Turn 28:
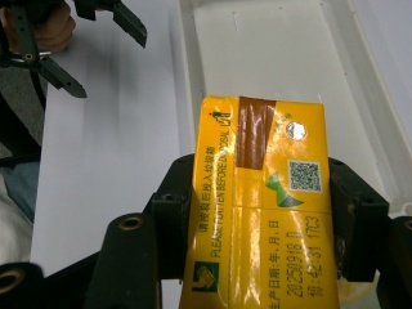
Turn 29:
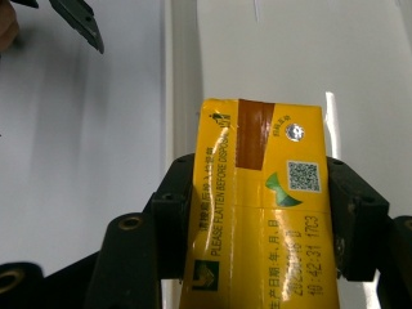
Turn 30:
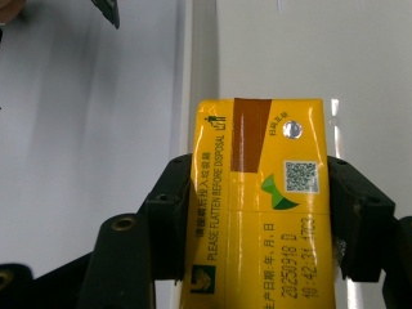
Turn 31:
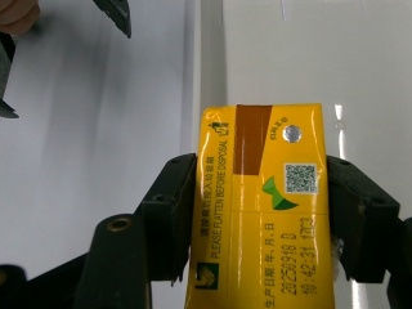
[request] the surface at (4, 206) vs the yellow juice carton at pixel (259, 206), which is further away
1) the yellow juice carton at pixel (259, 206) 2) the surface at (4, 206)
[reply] 2
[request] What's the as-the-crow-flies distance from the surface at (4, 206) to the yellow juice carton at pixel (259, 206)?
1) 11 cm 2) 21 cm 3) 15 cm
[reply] 2
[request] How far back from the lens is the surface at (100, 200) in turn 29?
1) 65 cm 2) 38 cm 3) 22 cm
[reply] 3
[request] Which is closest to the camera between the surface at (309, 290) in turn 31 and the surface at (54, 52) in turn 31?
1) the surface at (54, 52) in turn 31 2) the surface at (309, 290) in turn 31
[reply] 2
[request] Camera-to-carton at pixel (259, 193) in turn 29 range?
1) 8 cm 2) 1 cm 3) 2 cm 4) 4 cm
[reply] 1
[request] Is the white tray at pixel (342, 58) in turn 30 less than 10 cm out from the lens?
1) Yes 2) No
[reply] 2
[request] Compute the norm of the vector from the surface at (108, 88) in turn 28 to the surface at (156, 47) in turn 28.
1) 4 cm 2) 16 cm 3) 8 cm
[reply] 3
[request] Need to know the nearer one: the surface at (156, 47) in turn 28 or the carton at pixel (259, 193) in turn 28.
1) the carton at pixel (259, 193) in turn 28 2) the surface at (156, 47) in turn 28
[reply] 1
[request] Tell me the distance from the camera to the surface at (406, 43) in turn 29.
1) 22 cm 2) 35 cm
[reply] 1
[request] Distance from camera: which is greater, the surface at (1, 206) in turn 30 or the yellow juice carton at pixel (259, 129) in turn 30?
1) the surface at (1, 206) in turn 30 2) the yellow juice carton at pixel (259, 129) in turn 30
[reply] 1
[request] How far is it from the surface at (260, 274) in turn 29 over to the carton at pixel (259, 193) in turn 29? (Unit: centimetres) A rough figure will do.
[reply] 2 cm
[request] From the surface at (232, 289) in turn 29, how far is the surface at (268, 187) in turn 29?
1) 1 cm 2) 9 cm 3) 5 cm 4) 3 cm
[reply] 4
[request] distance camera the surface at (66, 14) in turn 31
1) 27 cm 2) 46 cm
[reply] 1
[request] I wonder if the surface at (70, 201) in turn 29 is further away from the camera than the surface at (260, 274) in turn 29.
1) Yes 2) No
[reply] 1
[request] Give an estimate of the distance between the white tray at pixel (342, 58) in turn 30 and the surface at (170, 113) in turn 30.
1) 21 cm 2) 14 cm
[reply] 2
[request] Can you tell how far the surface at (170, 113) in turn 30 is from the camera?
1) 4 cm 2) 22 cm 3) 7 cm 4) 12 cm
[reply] 2
